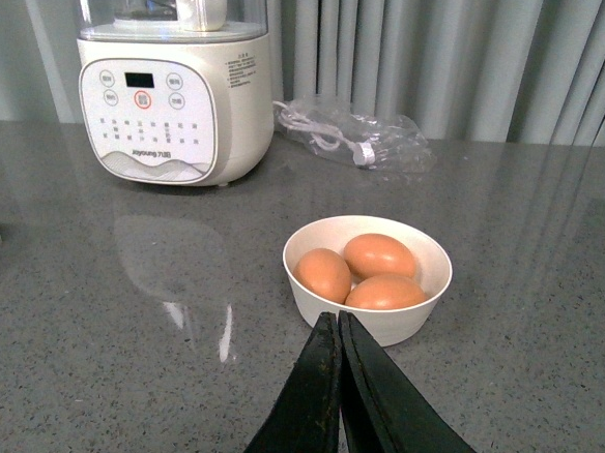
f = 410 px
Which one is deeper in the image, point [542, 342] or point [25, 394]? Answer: point [542, 342]
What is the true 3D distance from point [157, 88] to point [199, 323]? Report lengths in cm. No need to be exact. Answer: 24 centimeters
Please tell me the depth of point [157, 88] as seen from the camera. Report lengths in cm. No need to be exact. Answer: 41 centimeters
